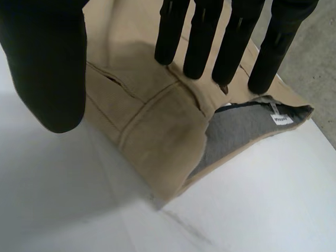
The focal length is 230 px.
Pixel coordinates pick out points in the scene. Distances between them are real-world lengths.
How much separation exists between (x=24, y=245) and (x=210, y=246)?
13.6cm

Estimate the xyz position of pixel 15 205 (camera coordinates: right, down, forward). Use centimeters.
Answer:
(-9.2, 4.8, 14.2)

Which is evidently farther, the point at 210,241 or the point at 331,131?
the point at 331,131

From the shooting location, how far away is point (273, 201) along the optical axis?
0.265 m

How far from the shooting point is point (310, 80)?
1.727 ft

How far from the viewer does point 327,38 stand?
0.498m

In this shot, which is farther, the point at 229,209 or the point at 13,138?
the point at 229,209

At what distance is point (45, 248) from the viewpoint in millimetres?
138

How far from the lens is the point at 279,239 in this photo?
244 millimetres

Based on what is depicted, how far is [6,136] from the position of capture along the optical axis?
158mm

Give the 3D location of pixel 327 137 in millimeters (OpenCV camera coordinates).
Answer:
(358, 26, 514)

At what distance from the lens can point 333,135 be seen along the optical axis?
50.7 cm

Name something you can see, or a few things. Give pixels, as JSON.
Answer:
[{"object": "cloth", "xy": [149, 122]}]

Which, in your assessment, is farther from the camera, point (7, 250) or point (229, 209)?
point (229, 209)

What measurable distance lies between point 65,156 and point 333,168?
451 mm

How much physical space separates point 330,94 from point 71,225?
0.564 m

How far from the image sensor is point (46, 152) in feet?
0.547

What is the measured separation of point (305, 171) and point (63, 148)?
0.326 meters
